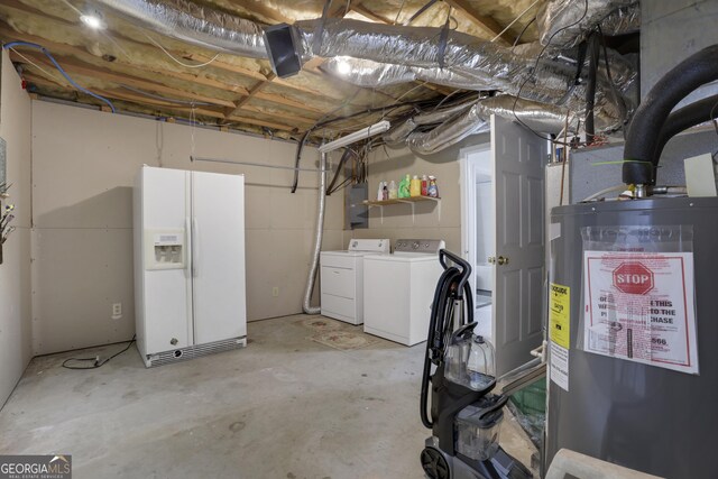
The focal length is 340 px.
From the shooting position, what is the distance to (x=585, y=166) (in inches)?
58.5

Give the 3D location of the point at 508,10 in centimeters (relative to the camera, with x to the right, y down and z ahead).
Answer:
(94, -144, 213)

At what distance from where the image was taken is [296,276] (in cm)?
475

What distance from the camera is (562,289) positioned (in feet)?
2.81

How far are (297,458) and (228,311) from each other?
6.24 ft

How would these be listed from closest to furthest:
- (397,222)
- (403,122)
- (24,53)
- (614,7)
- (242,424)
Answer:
(614,7), (242,424), (24,53), (403,122), (397,222)

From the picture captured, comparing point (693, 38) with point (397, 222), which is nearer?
point (693, 38)

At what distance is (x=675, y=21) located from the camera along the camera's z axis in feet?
4.24

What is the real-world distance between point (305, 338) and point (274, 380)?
104 centimetres

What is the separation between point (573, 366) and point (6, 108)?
3588 millimetres

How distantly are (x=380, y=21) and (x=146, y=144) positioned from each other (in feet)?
9.29

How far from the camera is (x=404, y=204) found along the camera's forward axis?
175 inches

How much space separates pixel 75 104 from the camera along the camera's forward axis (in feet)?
10.9

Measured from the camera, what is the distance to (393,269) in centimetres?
352

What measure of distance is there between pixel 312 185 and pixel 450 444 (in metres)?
4.08

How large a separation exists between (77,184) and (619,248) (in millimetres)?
4273

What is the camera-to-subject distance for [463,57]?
6.78ft

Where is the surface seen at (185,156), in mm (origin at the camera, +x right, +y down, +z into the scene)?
(-1990, -953, 3898)

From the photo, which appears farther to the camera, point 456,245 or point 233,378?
point 456,245

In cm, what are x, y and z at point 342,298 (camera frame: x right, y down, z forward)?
(-21, 75, 429)

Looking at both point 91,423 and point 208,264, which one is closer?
point 91,423

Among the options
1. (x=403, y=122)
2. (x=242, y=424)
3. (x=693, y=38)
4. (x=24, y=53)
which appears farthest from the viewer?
(x=403, y=122)

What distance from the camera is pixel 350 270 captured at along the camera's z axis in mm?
4141
